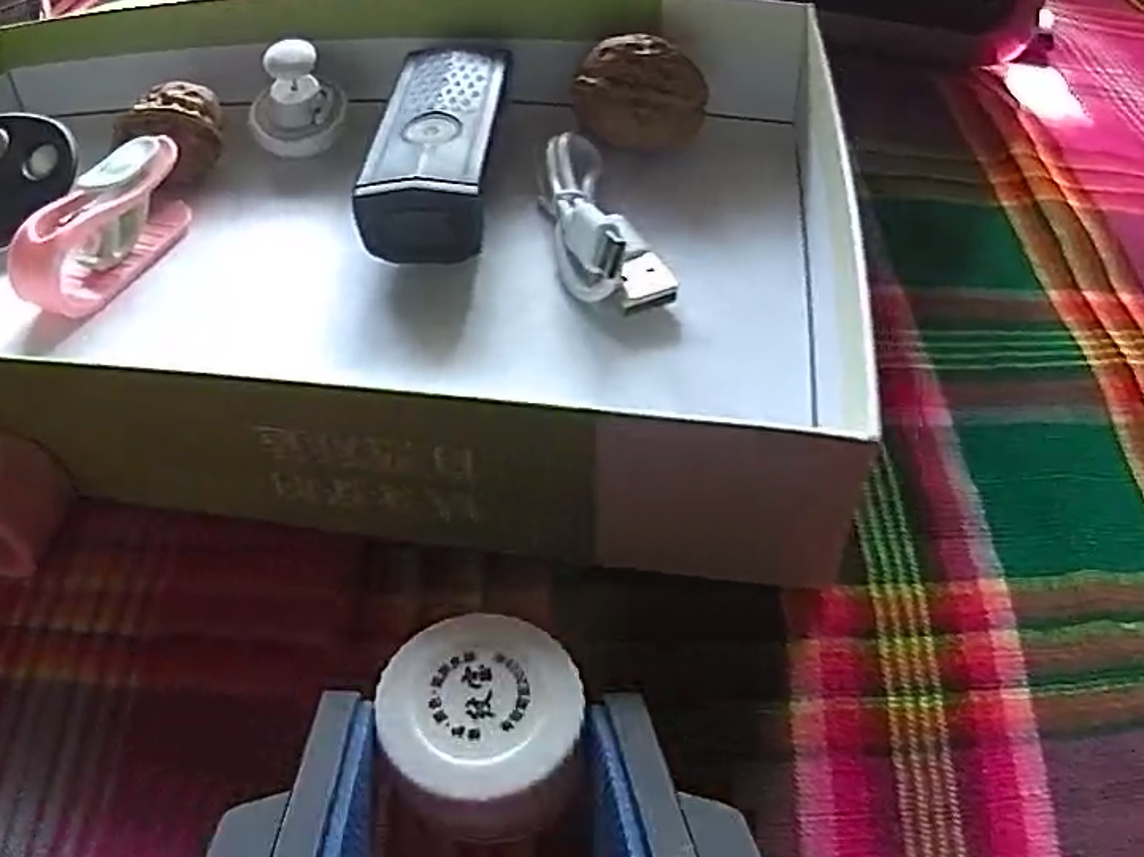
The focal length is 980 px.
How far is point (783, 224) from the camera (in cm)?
20.4
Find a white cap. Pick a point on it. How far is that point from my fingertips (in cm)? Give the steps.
Where the fingertips would meet: pixel (479, 746), depth ≈ 12.9 cm
White cap: pixel (481, 699), depth ≈ 12.0 cm
Forward = object depth − fingertip depth = 12.0 − 12.9 = -0.9 cm
Right of the fingertips ≈ 0.0 cm
Down from the fingertips ≈ -0.9 cm
Straight-line distance = √(forward² + right² + down²) = √((-0.9)² + 0.0² + (-0.9)²) = 1.3 cm
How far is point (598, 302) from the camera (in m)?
0.192
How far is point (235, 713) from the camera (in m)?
0.142
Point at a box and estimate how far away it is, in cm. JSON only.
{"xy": [243, 340], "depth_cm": 19.5}
